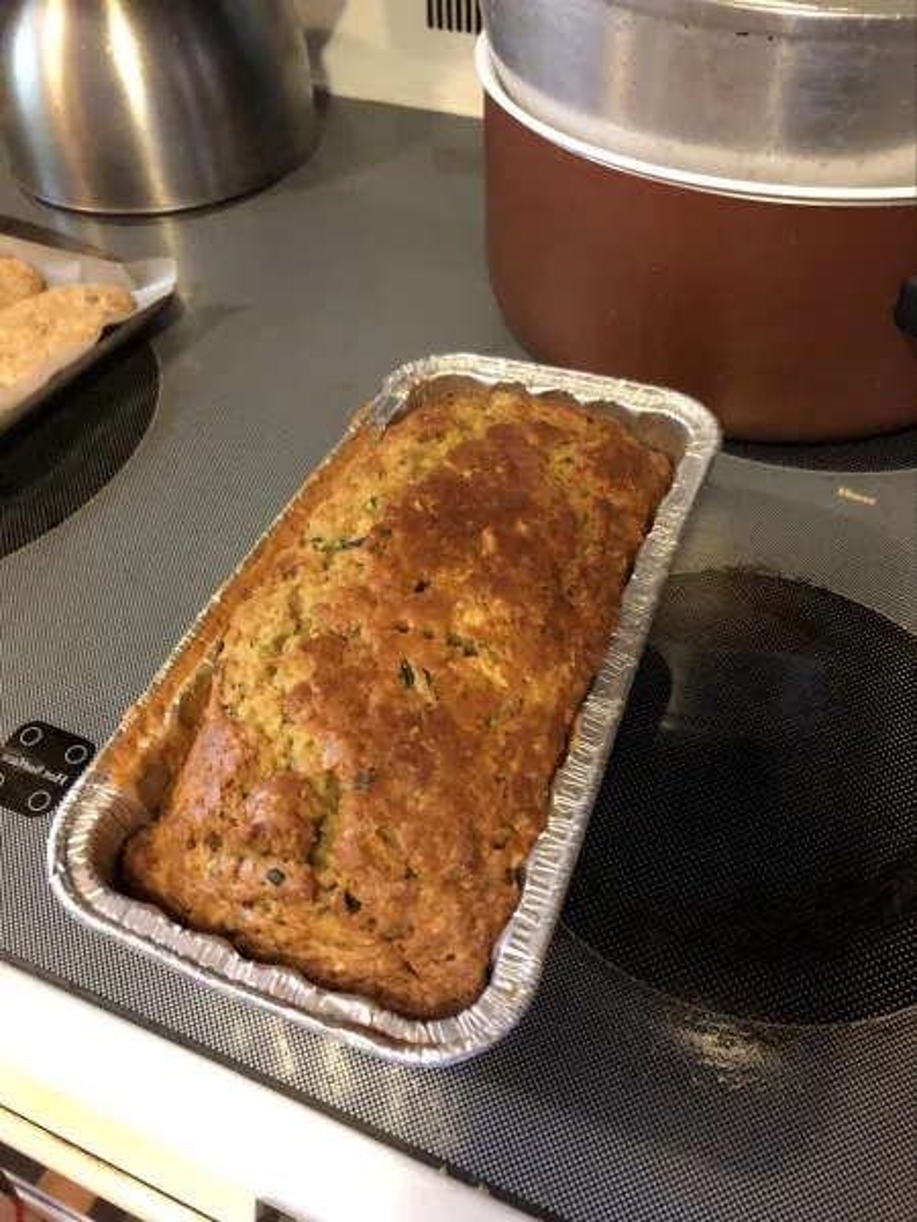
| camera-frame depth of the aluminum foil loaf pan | 41.2 cm |
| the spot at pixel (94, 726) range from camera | 49.3 cm |
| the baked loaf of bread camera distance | 41.0 cm |
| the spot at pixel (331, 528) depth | 45.7 cm |
